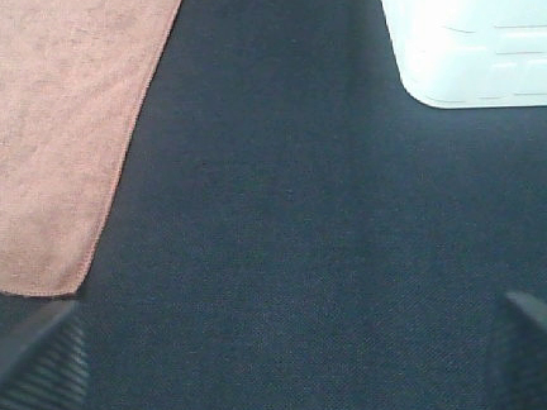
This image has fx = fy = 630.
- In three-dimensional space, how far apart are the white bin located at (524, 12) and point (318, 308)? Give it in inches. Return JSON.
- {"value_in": 8}
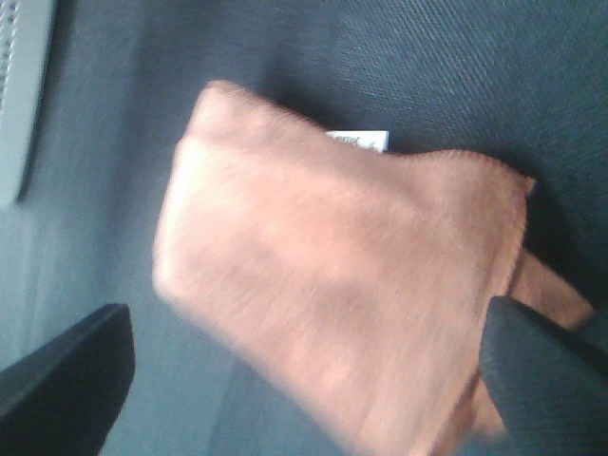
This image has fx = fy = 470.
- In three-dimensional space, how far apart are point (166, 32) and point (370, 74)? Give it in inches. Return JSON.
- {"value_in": 7}
